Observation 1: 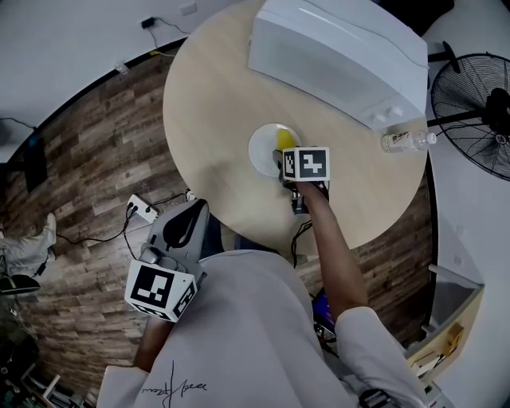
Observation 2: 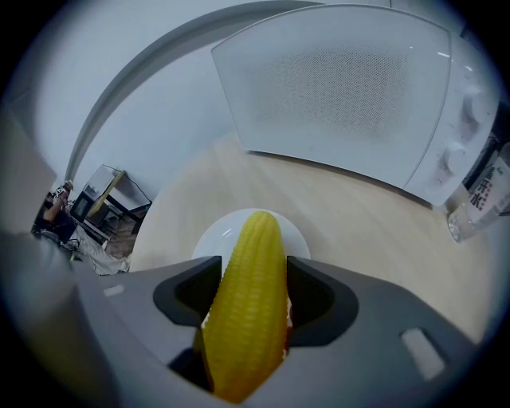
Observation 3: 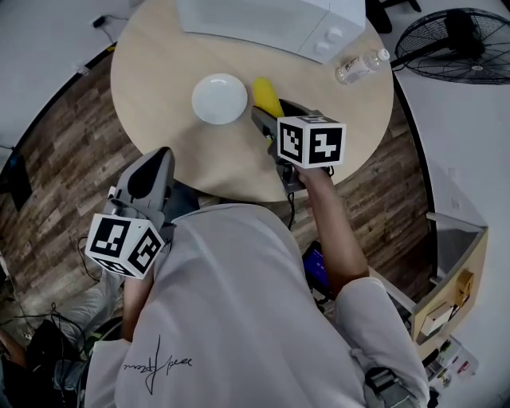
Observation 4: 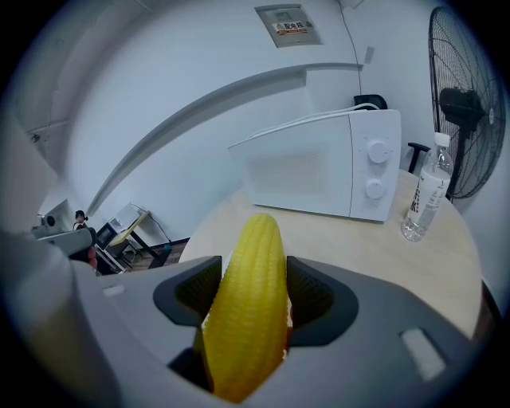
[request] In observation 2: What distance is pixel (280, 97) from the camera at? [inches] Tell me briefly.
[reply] Close to 6.2 in.
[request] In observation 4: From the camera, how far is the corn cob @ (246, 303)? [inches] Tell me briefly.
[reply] Estimated at 2.3 in.
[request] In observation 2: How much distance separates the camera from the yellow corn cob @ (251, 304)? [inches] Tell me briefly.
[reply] Around 2.2 in.
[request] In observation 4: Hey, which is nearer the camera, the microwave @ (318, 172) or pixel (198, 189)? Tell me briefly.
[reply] That would be the microwave @ (318, 172).
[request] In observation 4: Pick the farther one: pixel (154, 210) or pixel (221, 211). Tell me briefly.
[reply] Pixel (154, 210) is farther.
